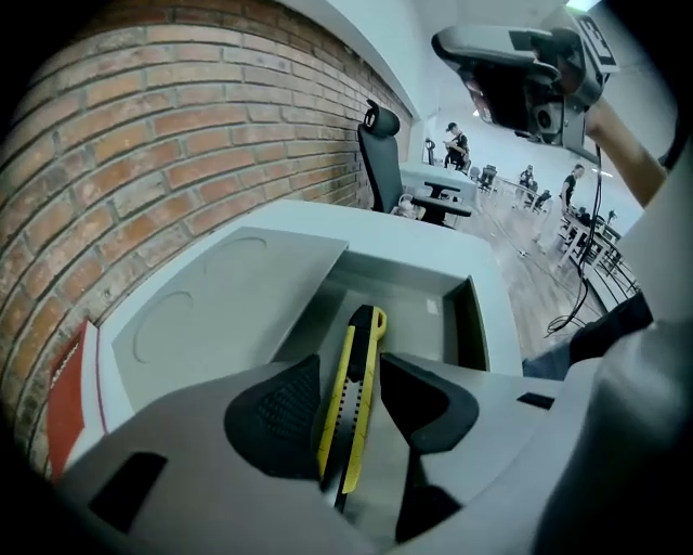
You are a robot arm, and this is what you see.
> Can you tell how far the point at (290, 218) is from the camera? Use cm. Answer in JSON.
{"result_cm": 36.1}
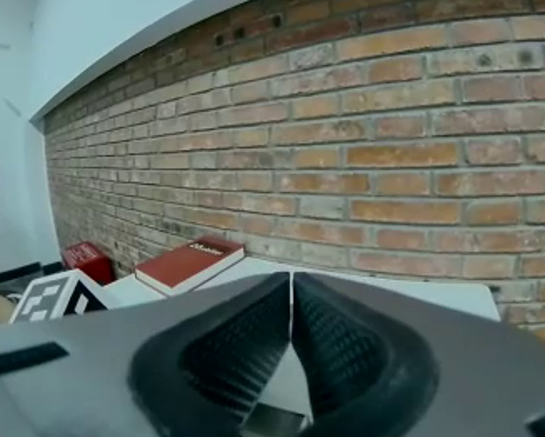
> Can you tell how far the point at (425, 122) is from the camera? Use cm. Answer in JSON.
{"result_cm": 39.5}
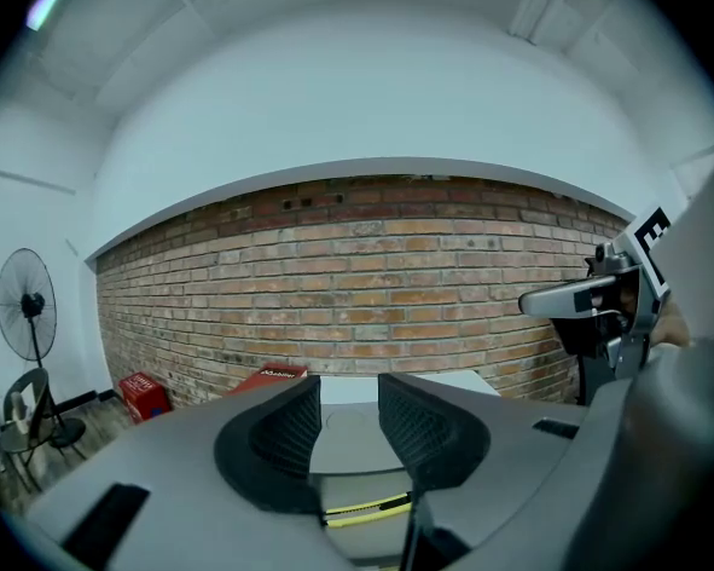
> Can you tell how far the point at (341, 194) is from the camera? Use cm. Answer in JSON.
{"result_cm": 58.2}
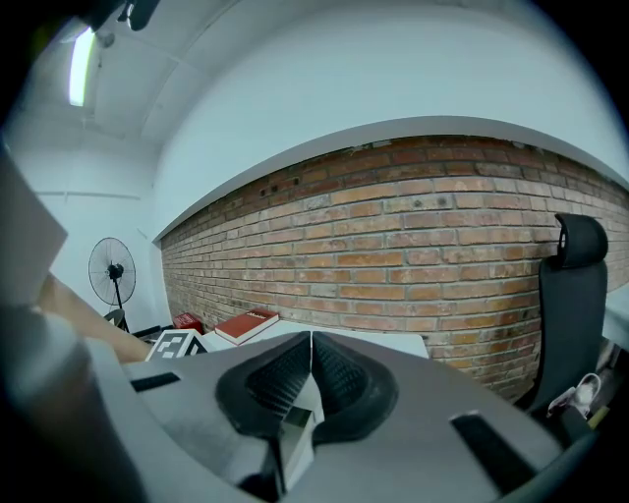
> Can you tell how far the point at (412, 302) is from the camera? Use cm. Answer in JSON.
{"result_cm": 42.6}
